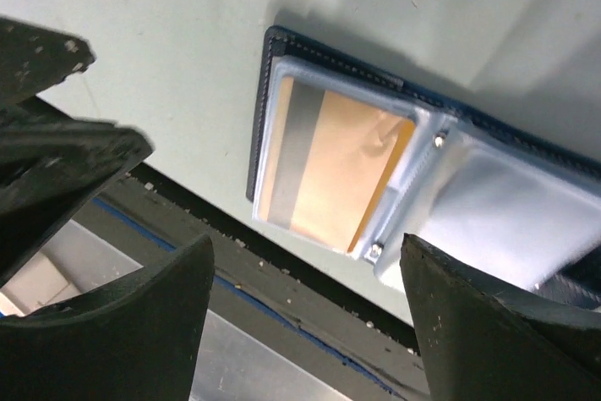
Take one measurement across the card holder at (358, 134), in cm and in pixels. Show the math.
Physical size ≈ 16.3 cm
Edge pixels: (253, 121), (600, 268)
Size in pixels = √((600 − 253)² + (268 − 121)²) = 377 px
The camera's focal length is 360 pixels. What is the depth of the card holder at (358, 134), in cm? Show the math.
Depth = focal length × physical size / size in pixels = 360 × 16.3 / 377 = 15.6 cm
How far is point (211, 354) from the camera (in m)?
0.420
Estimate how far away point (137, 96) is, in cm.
20.5
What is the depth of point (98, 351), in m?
0.067
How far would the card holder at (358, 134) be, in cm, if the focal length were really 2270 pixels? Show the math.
Depth = focal length × physical size / size in pixels = 2270 × 16.3 / 377 = 98.1 cm
